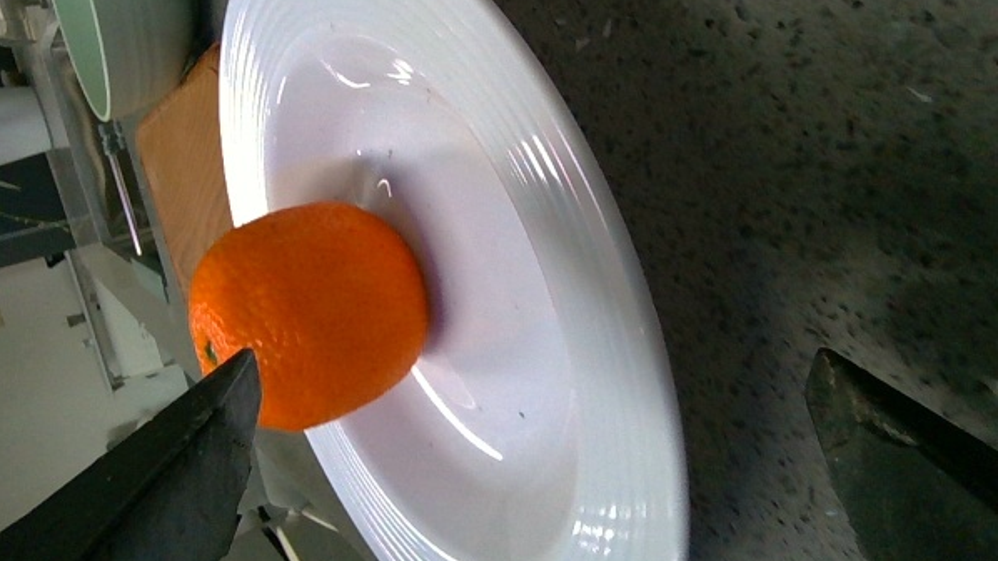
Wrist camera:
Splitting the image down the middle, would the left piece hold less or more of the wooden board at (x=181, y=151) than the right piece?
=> More.
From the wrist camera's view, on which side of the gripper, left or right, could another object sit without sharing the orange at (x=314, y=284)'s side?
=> Right.
